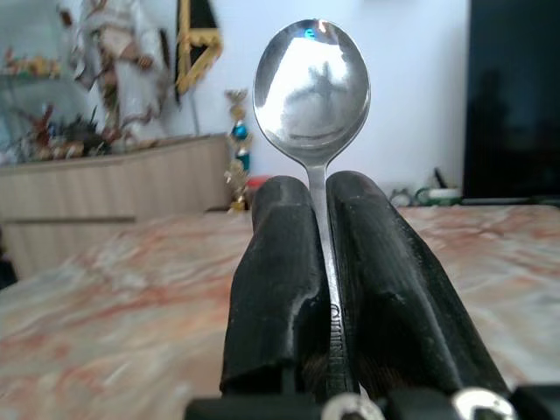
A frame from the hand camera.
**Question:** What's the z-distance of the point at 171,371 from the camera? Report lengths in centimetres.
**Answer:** 33 cm

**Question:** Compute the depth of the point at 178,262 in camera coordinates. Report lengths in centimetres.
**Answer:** 59 cm

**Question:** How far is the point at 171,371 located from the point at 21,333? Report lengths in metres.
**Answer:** 0.23 m

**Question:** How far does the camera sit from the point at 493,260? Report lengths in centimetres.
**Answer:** 47 cm

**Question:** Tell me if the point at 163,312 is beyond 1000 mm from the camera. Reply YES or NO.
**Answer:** NO

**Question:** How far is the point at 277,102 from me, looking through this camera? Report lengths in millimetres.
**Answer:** 115 mm

